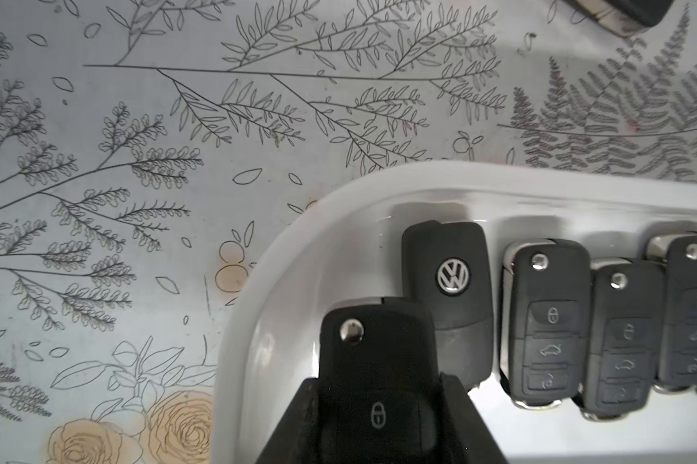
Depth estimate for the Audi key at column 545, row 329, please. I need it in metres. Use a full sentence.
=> The Audi key at column 545, row 329 has a depth from the camera of 0.126 metres.
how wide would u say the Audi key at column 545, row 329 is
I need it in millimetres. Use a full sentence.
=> A grasp on the Audi key at column 545, row 329 requires a jaw opening of about 35 millimetres.
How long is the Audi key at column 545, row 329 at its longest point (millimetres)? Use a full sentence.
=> Judging from the image, the Audi key at column 545, row 329 is about 69 millimetres long.
